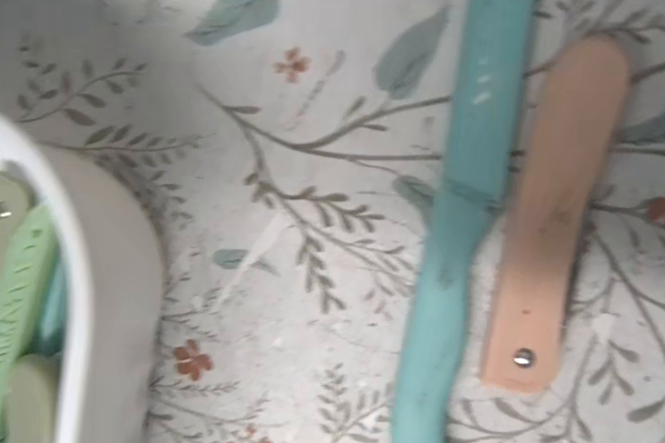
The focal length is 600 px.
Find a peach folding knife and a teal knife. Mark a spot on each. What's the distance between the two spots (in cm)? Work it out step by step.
Peach folding knife: pixel (551, 213), depth ≈ 17.8 cm
Teal knife: pixel (475, 184), depth ≈ 18.5 cm
Gap in the image plane ≈ 2.3 cm
Depth gap = 18.5 - 17.8 = 0.7 cm
Total distance = √(gap in the image plane² + depth gap²) = √(2.3² + 0.7²) = 2.4 cm
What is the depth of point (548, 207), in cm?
17.8
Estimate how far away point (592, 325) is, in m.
0.186
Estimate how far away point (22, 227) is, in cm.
21.0
